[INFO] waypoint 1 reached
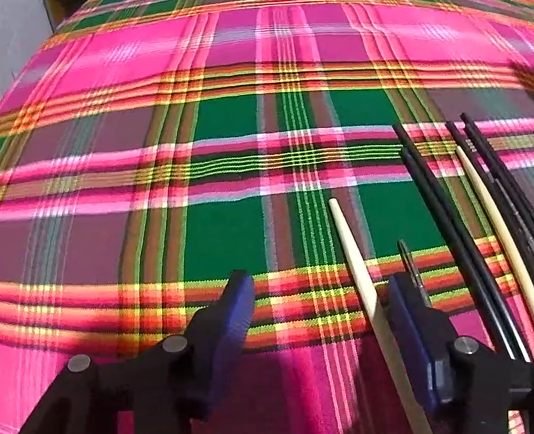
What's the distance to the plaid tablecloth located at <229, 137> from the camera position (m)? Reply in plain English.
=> The distance from the camera to the plaid tablecloth located at <229, 137> is 0.174 m.
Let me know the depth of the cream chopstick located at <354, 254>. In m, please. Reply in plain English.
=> The camera sees the cream chopstick located at <354, 254> at a depth of 0.131 m.
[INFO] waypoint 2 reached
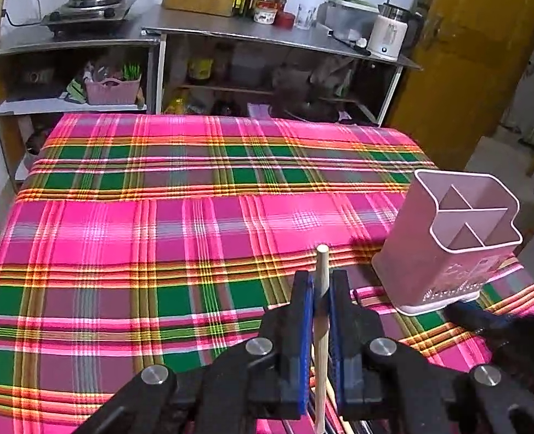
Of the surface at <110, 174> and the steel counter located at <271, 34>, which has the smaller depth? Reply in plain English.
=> Looking at the surface at <110, 174> and the steel counter located at <271, 34>, what sits nearer the lens is the surface at <110, 174>.
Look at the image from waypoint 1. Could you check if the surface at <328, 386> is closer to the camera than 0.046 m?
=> no
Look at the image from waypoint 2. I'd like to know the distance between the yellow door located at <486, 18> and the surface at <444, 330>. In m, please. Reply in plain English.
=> Straight-line distance, the yellow door located at <486, 18> to the surface at <444, 330>: 1.727 m.
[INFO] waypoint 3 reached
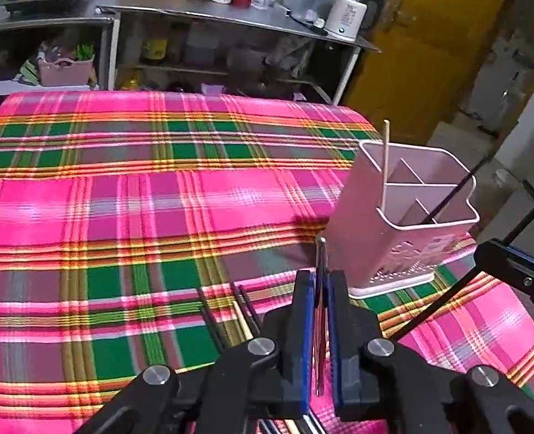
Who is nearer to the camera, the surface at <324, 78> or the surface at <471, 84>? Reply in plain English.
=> In the comparison between the surface at <324, 78> and the surface at <471, 84>, the closer to the camera is the surface at <324, 78>.
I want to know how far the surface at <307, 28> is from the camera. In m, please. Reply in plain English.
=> Relative to the camera, the surface at <307, 28> sits at a depth of 1.254 m.
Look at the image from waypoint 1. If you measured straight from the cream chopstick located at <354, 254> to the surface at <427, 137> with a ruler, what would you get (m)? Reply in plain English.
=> The actual distance between the cream chopstick located at <354, 254> and the surface at <427, 137> is close to 0.087 m.
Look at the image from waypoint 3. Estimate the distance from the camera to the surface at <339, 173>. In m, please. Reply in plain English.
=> The surface at <339, 173> is at a depth of 0.526 m.
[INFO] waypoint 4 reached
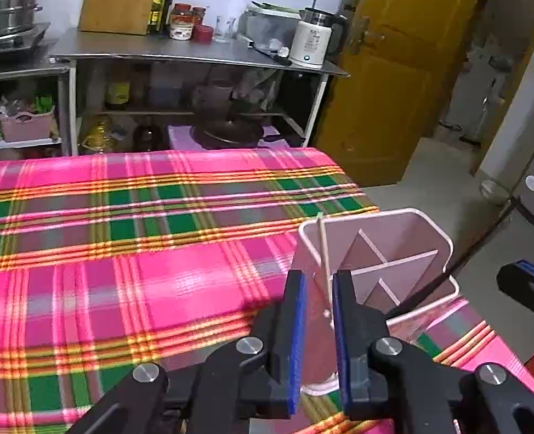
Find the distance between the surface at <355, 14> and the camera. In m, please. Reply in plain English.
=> The surface at <355, 14> has a depth from the camera of 1.265 m.
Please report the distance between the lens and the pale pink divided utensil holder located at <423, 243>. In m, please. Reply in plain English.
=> The distance from the camera to the pale pink divided utensil holder located at <423, 243> is 0.324 m.
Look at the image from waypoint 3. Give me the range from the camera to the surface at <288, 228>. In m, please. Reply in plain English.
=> The distance between the lens and the surface at <288, 228> is 0.408 m.
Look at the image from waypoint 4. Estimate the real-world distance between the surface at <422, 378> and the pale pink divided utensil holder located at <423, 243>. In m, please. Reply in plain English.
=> From the surface at <422, 378> to the pale pink divided utensil holder located at <423, 243> it is 0.293 m.
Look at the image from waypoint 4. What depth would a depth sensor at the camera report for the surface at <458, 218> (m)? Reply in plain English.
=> The z-distance from the camera to the surface at <458, 218> is 2.031 m.
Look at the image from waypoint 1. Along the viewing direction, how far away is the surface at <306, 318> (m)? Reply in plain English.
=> The scene depth at the surface at <306, 318> is 0.122 m.
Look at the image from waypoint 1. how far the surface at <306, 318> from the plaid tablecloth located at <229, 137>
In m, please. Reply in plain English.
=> The vector from the surface at <306, 318> to the plaid tablecloth located at <229, 137> has a length of 0.101 m.
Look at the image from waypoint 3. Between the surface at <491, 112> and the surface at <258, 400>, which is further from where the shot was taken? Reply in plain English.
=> Of the two, the surface at <258, 400> and the surface at <491, 112>, the farther is the surface at <491, 112>.
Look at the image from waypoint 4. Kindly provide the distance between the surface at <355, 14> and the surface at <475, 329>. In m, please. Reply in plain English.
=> The distance separating the surface at <355, 14> and the surface at <475, 329> is roughly 1.388 m.
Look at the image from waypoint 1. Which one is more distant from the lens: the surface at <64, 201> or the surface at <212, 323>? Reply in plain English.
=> Between the surface at <212, 323> and the surface at <64, 201>, the one that lies farther from the camera is the surface at <64, 201>.
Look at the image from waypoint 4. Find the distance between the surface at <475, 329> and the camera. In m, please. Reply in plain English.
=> The surface at <475, 329> appears at a camera distance of 0.377 m.
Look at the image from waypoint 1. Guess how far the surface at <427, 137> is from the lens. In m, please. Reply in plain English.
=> The surface at <427, 137> appears at a camera distance of 0.167 m.
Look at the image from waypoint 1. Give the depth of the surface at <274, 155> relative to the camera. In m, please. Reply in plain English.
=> In camera coordinates, the surface at <274, 155> has a depth of 0.165 m.
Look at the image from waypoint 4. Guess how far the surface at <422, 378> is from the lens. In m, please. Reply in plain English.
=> The estimated depth of the surface at <422, 378> from the camera is 0.062 m.
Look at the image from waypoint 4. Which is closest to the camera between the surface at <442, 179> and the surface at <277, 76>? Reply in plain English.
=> Measured from the camera, the closer of the surface at <442, 179> and the surface at <277, 76> is the surface at <277, 76>.
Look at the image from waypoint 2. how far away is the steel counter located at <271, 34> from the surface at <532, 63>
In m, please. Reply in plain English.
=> The vector from the surface at <532, 63> to the steel counter located at <271, 34> has a length of 3.221 m.
